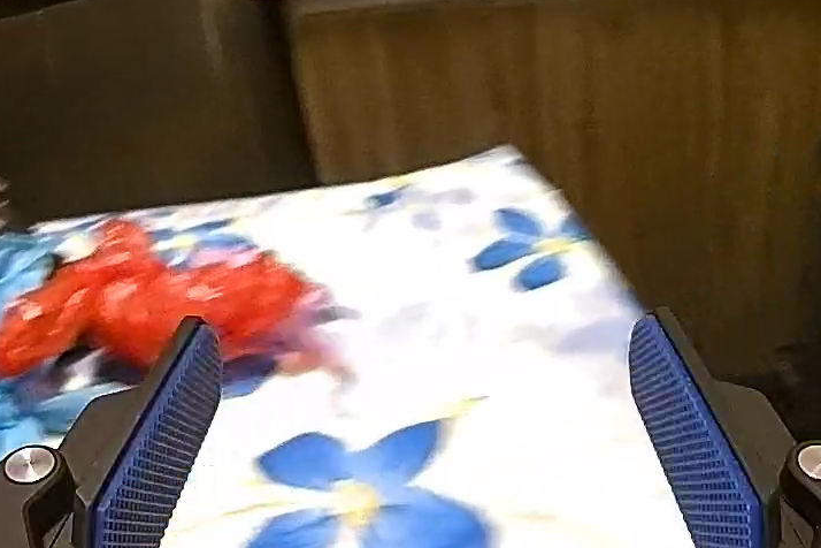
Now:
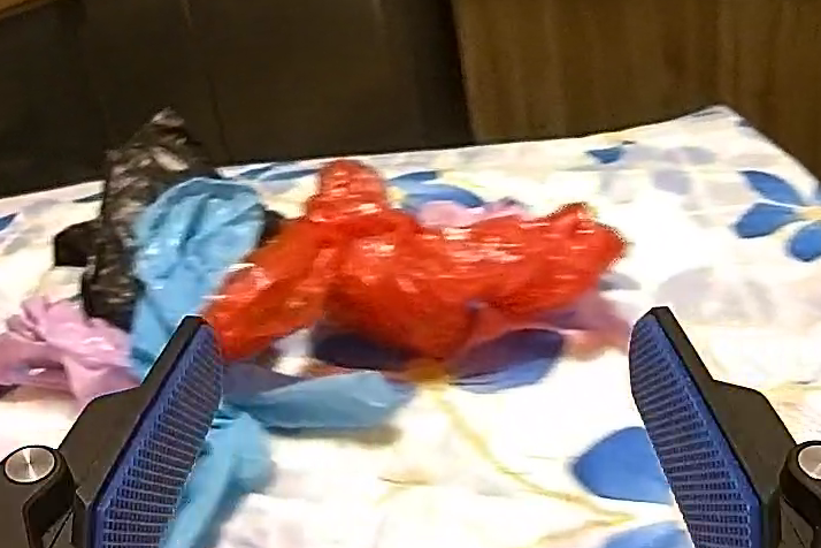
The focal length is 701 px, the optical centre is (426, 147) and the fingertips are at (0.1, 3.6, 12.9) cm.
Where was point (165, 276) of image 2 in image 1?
out of view
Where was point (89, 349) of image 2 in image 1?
out of view
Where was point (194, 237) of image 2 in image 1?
out of view
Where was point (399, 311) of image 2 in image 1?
[135, 338]
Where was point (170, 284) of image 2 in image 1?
out of view
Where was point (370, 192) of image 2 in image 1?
[130, 243]
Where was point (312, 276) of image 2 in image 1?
[66, 311]
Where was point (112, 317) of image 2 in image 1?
out of view
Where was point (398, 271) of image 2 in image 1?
[133, 307]
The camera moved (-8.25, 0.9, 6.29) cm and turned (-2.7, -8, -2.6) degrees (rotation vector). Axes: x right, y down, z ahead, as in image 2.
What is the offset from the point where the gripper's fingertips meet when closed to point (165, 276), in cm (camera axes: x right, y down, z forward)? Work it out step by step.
Same point in image 1: out of view, so can't triangulate
Depth ≈ 25.2 cm
Right of the camera ≈ -10.0 cm
Down from the camera ≈ 5.0 cm
From the fingertips = (right, down, depth) − fingertips = (-10.0, 5.0, 25.2) − (0.1, 3.6, 12.9) = (-10.1, 1.4, 12.3) cm
Would the fingertips close on that exact spot? no
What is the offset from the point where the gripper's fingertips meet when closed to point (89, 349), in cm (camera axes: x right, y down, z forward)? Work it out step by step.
Same point in image 1: out of view, so can't triangulate
Depth ≈ 24.5 cm
Right of the camera ≈ -13.3 cm
Down from the camera ≈ 8.0 cm
From the fingertips = (right, down, depth) − fingertips = (-13.3, 8.0, 24.5) − (0.1, 3.6, 12.9) = (-13.4, 4.4, 11.6) cm
Would the fingertips close on that exact spot? no
